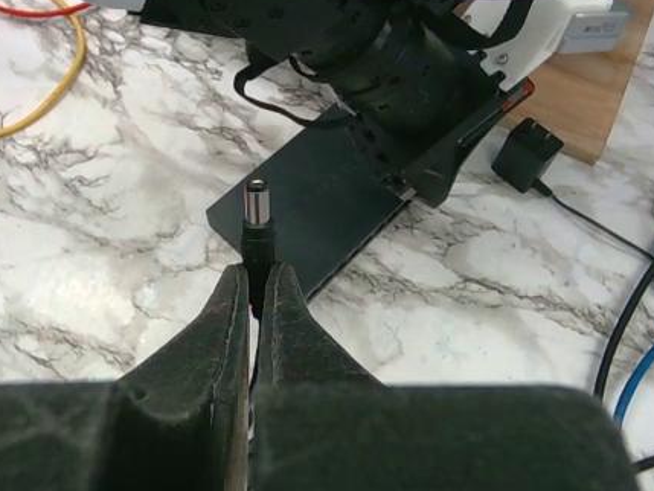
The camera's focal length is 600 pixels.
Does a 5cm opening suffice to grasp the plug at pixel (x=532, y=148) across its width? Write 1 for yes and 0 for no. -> 1
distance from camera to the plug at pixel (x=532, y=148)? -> around 44.3cm
